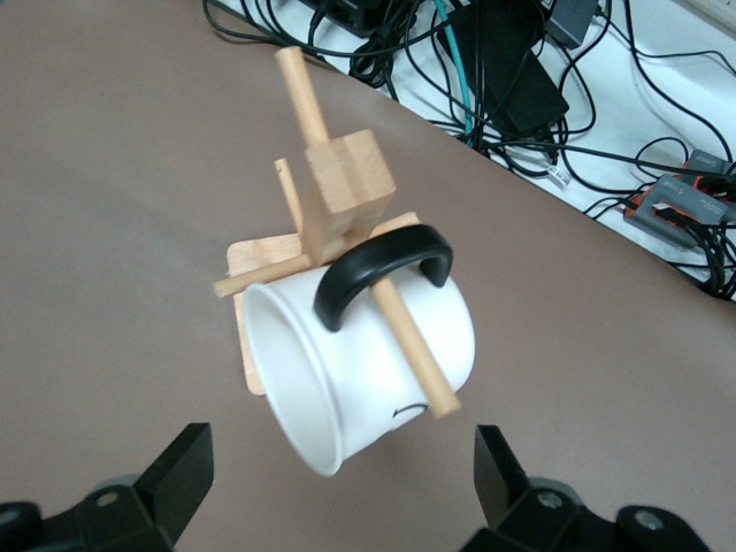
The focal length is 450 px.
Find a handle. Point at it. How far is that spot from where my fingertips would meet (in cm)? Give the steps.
Where the fingertips would meet: pixel (343, 449), depth: about 16.4 cm
Handle: pixel (405, 246), depth: about 17.1 cm
Ahead = object depth - fingertip depth = 17.1 - 16.4 = 0.7 cm
Right of the fingertips: about 2.3 cm
Down from the fingertips: about -7.5 cm
Straight-line distance = sqrt(ahead^2 + right^2 + down^2) = sqrt(0.7^2 + 2.3^2 + (-7.5)^2) = 7.9 cm
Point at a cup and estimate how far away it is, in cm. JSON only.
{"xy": [340, 388], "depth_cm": 17.9}
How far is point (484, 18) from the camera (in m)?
0.56
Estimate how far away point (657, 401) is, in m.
0.52
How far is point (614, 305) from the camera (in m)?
0.54
